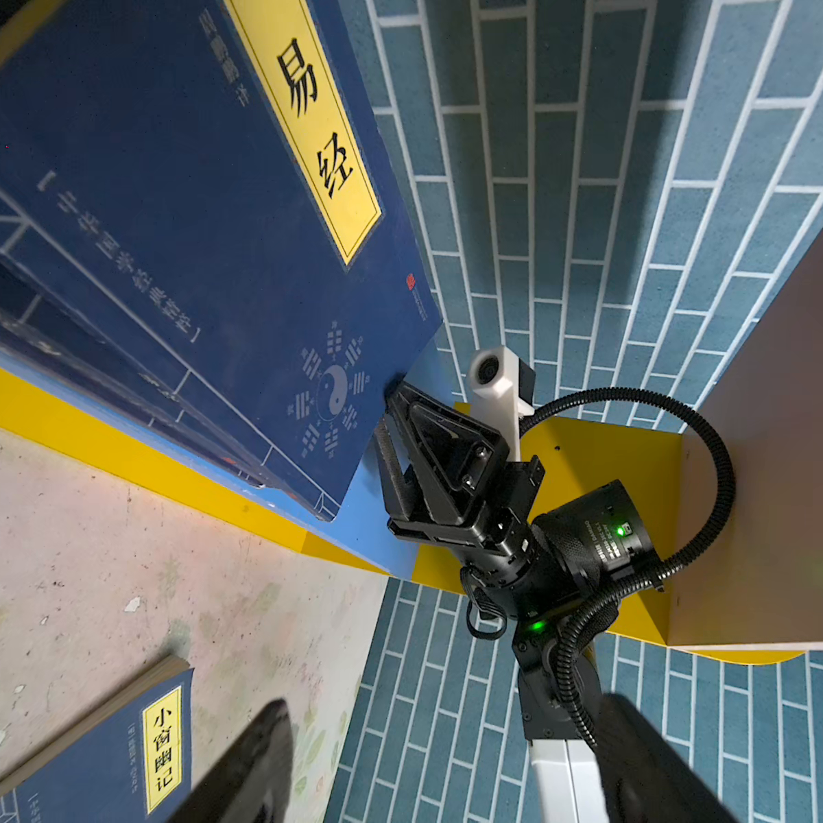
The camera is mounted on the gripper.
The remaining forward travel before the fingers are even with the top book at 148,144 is 0.07 m.
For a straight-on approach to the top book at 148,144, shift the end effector 0.07 m left and 0.10 m up.
